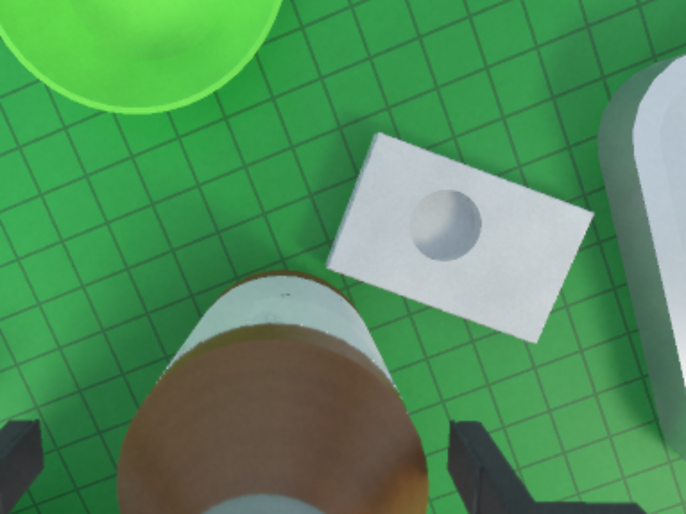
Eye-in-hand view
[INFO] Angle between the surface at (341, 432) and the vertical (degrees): 34
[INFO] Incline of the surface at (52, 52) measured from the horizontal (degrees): 49
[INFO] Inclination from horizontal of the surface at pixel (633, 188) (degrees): 89
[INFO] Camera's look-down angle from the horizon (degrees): 82
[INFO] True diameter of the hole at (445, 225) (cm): 2.3
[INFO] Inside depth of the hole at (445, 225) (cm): 0.8
